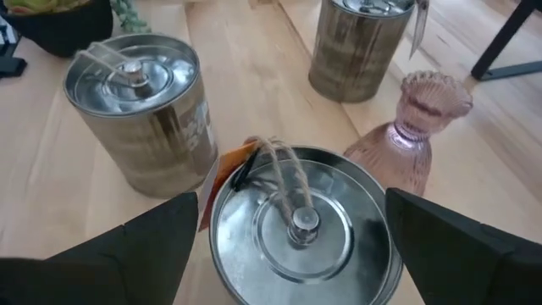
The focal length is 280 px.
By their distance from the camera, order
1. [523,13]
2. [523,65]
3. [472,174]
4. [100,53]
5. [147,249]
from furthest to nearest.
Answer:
[523,65] → [523,13] → [472,174] → [100,53] → [147,249]

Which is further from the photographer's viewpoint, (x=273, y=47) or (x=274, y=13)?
(x=274, y=13)

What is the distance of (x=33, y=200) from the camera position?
205mm

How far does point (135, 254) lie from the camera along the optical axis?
2.49 inches

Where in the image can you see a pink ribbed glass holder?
(406, 130)

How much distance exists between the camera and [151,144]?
16.2 cm

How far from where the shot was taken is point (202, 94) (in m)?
0.174

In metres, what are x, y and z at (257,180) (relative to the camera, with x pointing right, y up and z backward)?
(-0.005, -0.012, -0.125)

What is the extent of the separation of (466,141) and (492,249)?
0.236m

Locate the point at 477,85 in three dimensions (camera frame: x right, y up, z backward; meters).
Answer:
(0.233, 0.077, -0.304)

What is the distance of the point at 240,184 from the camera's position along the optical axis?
0.122 metres

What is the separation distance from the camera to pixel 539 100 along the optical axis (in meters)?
0.292

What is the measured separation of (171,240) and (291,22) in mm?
356

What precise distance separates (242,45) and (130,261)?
31.4 centimetres

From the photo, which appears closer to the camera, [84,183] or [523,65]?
[84,183]

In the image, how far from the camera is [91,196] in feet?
0.684

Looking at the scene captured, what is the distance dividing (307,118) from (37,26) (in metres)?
0.275

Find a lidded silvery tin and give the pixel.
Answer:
(301,233)

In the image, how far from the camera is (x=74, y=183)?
0.705 ft
